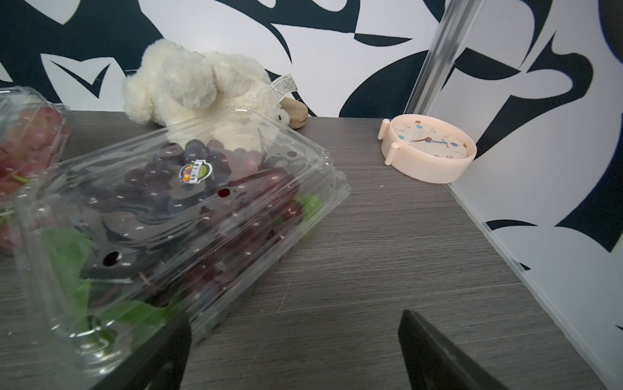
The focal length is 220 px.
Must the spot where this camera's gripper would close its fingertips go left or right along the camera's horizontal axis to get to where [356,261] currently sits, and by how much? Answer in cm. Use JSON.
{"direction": "right", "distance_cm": 5.5}

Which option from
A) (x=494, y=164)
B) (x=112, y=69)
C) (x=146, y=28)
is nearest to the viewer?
(x=494, y=164)

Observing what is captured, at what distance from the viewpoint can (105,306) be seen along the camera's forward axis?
0.095 m

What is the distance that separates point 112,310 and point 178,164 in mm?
101

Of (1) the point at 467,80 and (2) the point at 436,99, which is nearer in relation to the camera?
(1) the point at 467,80

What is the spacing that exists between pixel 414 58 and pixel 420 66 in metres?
0.018

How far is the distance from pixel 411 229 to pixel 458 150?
0.167m

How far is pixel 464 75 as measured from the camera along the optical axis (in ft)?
1.167

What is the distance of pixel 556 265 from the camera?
25.9cm

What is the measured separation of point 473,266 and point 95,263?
305mm

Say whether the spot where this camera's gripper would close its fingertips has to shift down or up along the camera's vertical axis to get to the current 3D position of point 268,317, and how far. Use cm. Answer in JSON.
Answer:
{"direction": "down", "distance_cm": 3.7}

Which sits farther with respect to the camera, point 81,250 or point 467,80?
point 467,80

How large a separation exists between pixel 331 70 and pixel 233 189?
0.343 m

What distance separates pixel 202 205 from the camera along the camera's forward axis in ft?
0.455

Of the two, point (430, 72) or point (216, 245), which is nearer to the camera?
point (216, 245)

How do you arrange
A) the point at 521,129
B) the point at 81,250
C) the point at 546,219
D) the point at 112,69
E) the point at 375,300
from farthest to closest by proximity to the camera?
1. the point at 112,69
2. the point at 521,129
3. the point at 546,219
4. the point at 375,300
5. the point at 81,250

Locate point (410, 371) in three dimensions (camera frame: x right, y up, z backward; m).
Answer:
(0.047, -0.069, -0.093)

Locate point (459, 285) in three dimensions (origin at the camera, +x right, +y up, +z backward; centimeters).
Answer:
(15.2, -7.9, -20.7)

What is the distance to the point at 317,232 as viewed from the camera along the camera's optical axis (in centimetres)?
23.3

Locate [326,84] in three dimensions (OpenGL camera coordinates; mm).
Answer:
(49, 198, -412)

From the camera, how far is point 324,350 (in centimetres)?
15.9

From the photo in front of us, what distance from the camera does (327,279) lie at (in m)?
0.198

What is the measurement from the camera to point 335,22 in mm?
353

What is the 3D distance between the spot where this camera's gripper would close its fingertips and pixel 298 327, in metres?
0.085

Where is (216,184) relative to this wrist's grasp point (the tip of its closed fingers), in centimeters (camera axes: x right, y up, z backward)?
(-5.9, 5.9, -5.7)

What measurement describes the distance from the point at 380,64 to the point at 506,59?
176 millimetres

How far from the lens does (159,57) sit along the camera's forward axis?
287 millimetres
